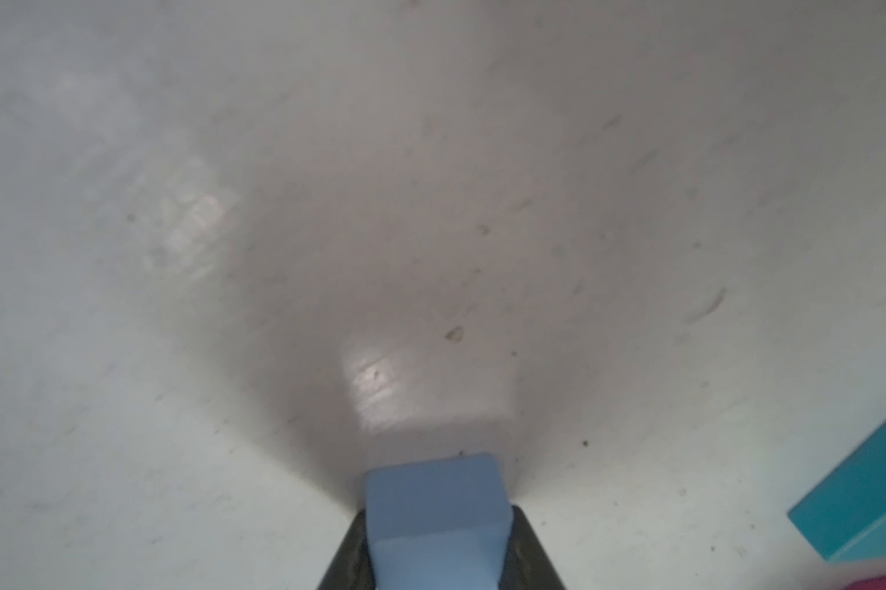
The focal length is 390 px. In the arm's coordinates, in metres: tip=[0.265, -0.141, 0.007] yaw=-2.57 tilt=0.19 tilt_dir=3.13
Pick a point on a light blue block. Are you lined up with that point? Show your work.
Light blue block: pixel (425, 493)
Going straight down, the gripper lands at: (408, 507)
Error right in the picture ≈ 0.002 m
Error up in the picture ≈ 0.019 m
Picture right, in the arm's axes = (cos(yaw), sin(yaw)) = (cos(-2.57), sin(-2.57)) = (-0.841, -0.541)
Picture up, in the arm's axes = (-sin(yaw), cos(yaw)) = (0.541, -0.841)
Move = error right · picture right + error up · picture up = 0.002 · (-0.841, -0.541) + 0.019 · (0.541, -0.841) = (0.009, -0.017) m
Goal = tip + move = (0.265, -0.141) + (0.009, -0.017) = (0.274, -0.158) m
Length of the move = √(0.009² + (-0.017)²) = 0.019 m
Lined up (within 0.02 m)? 0.019 < 0.02, so yes
